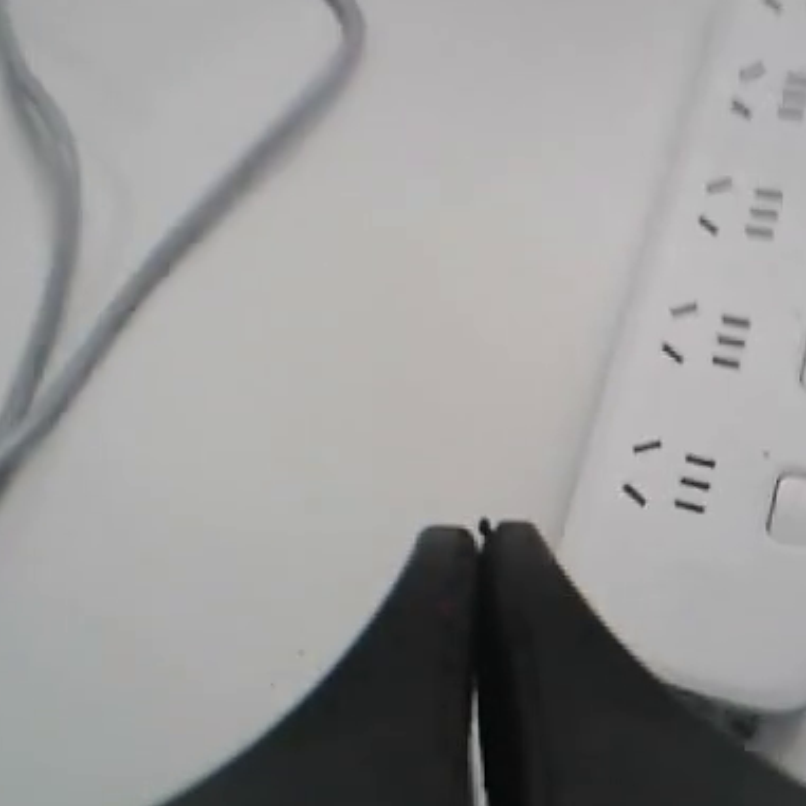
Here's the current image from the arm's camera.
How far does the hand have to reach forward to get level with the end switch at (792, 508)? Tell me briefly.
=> 13.6 centimeters in the pointing direction.
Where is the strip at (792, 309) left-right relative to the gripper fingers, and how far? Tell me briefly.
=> About 8.7 centimeters right.
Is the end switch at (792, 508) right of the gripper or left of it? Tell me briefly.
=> Right for the end switch at (792, 508).
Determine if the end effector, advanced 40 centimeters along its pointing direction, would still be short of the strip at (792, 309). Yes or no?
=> no
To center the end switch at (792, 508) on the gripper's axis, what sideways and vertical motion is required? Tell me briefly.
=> Go 8.1 centimeters right and 5.6 centimeters down.
